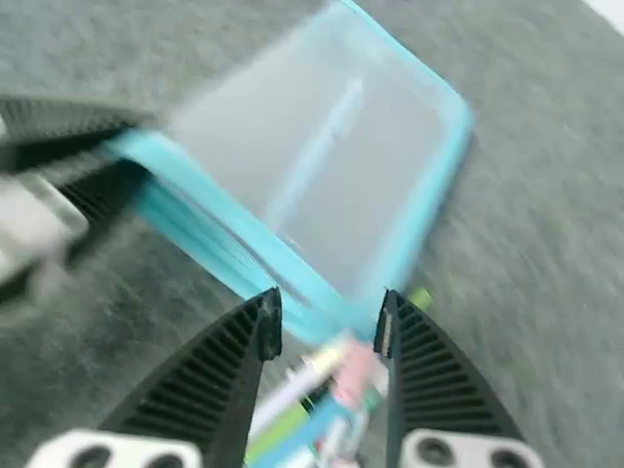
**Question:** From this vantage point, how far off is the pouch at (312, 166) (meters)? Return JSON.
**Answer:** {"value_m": 0.283}

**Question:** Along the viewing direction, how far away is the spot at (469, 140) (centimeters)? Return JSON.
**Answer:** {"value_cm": 30.8}

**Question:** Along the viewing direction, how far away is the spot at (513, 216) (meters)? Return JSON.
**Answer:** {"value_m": 0.299}

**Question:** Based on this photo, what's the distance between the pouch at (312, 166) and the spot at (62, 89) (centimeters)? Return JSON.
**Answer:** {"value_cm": 16.0}

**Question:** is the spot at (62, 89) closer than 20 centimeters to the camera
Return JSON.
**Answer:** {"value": false}

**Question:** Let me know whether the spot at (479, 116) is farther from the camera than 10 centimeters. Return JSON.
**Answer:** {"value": true}

